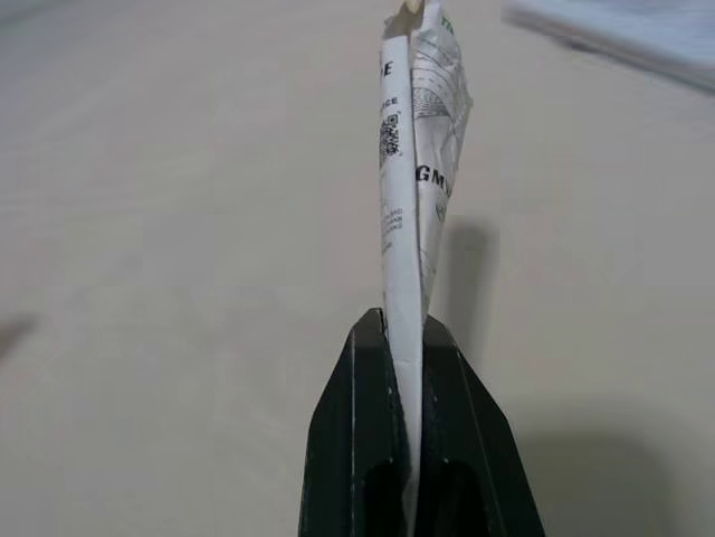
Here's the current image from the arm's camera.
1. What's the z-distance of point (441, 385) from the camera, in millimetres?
71 mm
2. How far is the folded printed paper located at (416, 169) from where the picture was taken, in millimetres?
103 mm
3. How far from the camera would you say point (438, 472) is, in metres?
0.06 m
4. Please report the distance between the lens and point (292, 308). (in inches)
7 in
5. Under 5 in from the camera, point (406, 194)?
yes
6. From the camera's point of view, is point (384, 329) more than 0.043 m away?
yes
